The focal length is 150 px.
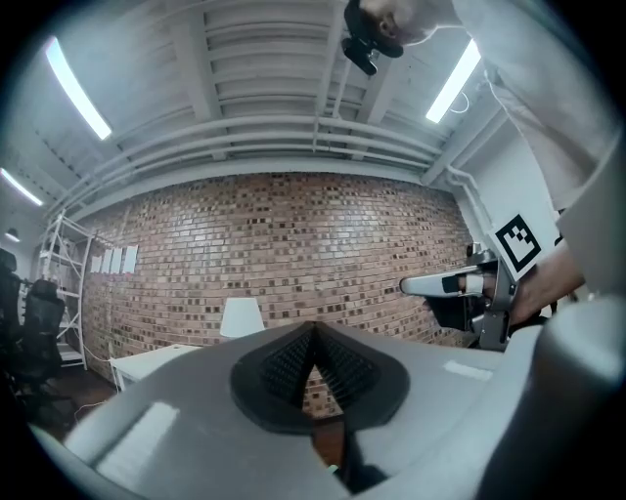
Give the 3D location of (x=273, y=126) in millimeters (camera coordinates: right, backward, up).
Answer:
(-467, -1399, 1458)

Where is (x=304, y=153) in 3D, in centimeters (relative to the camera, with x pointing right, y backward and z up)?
(-10.6, -164.1, 120.3)

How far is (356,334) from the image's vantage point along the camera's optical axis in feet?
0.28

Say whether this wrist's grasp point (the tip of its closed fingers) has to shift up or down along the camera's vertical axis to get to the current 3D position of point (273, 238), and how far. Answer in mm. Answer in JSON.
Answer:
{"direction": "up", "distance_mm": 150}

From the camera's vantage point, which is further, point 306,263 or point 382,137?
point 382,137

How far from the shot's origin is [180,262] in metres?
1.02

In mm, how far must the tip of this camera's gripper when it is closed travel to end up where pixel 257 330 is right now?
634

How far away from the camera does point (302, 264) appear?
3.870ft

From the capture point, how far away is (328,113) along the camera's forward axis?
1201 mm

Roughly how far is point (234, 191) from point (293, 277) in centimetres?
104.3

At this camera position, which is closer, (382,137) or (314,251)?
(314,251)

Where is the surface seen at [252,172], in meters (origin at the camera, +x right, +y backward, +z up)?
(-0.657, -1.433, 0.852)

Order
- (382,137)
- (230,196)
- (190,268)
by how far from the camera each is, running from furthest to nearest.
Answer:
(382,137) > (230,196) > (190,268)

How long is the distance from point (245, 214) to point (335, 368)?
1.39m

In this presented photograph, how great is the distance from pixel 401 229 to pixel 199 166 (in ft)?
8.14

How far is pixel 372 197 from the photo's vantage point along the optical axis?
154.6cm

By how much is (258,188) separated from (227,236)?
1.886 ft

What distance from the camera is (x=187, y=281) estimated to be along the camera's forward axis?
98.4cm

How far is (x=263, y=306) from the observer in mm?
1029

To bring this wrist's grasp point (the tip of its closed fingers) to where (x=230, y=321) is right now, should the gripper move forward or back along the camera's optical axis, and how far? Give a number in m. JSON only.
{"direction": "forward", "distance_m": 0.451}

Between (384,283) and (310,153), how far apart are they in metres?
1.71

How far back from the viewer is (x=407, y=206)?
1.61 m

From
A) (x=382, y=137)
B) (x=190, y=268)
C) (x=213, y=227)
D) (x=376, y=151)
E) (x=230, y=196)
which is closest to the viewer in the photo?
(x=190, y=268)

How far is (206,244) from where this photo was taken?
3.640 feet

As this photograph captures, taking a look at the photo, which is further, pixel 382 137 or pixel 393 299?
pixel 382 137

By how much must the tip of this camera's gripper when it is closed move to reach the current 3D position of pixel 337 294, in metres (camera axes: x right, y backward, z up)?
(0.189, -1.031, -0.301)

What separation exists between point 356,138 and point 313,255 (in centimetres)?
131.0
